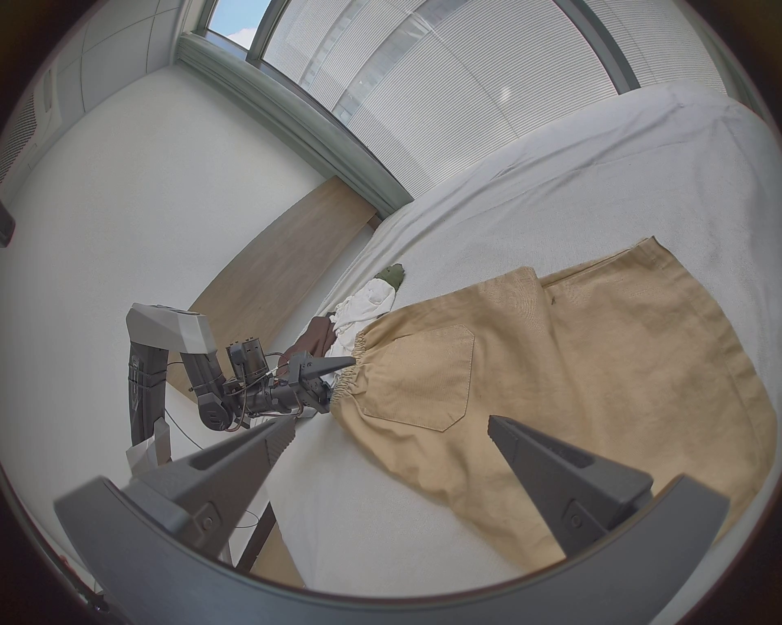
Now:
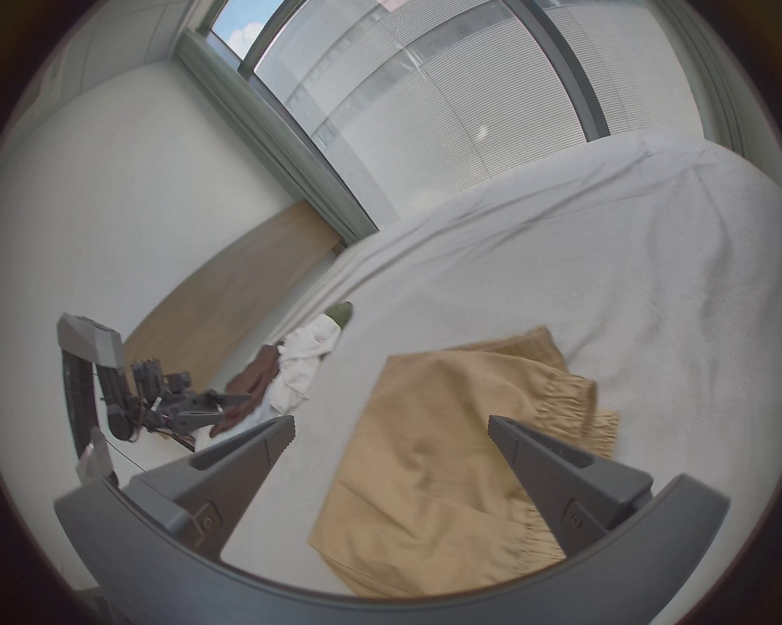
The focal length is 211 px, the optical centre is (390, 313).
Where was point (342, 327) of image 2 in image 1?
[396, 288]
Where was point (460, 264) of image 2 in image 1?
[515, 213]
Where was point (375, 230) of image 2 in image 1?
[411, 199]
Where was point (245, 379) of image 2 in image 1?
[300, 349]
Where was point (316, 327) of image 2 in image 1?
[369, 291]
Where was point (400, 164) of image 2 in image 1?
[430, 129]
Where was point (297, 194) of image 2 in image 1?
[328, 172]
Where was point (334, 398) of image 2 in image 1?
hidden
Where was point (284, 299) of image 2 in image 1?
[327, 274]
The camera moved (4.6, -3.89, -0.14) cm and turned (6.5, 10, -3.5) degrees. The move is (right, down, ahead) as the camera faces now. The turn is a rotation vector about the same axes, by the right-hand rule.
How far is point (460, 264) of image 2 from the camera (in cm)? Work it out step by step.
Same point in image 1: (515, 213)
Lens distortion: too large to triangulate
Depth by eye: about 40.0 cm
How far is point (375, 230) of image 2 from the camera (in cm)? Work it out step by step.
Same point in image 1: (411, 199)
Lens distortion: too large to triangulate
Depth by eye: about 132.7 cm
